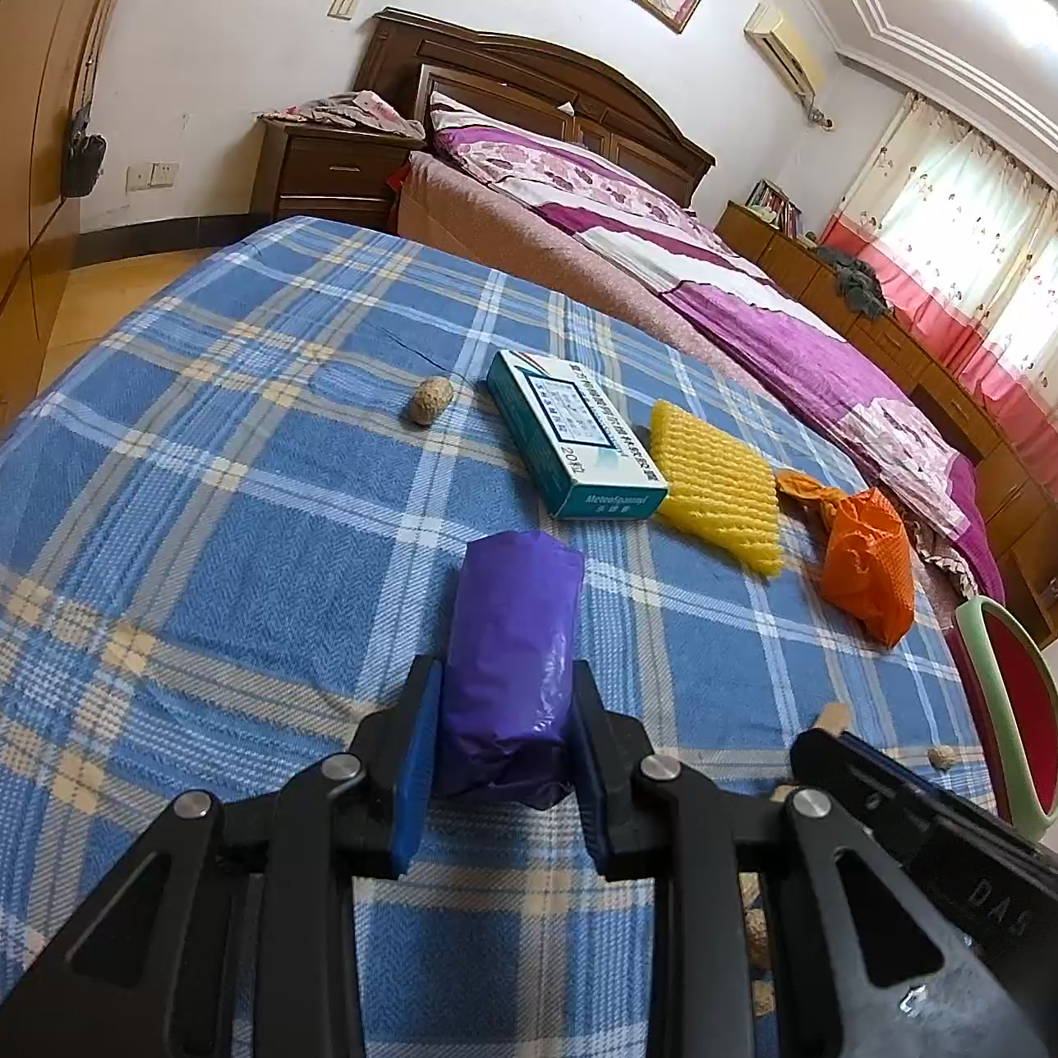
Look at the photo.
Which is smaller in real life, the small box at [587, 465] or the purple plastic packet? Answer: the purple plastic packet
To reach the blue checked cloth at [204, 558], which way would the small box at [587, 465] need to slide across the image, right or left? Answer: left
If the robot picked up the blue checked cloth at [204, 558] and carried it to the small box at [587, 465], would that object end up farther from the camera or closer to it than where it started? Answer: farther
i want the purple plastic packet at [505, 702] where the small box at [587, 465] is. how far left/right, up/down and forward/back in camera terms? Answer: right: 3.0 centimetres, up: 6.2 centimetres and forward: 8.2 centimetres
